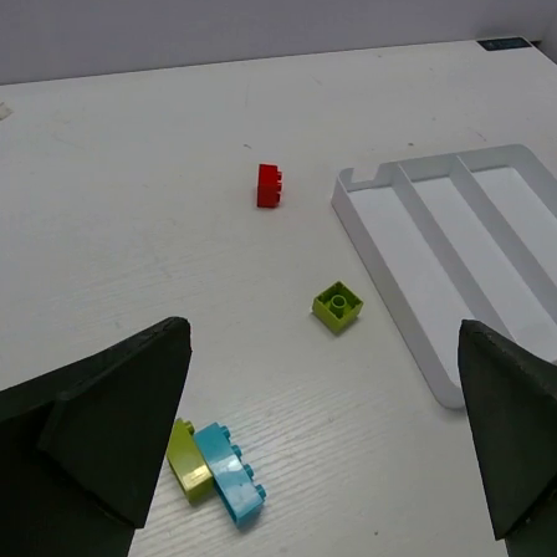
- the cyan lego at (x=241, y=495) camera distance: 319 mm.
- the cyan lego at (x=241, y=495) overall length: 65 mm.
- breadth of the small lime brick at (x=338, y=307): 36 mm.
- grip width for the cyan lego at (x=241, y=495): 22 mm.
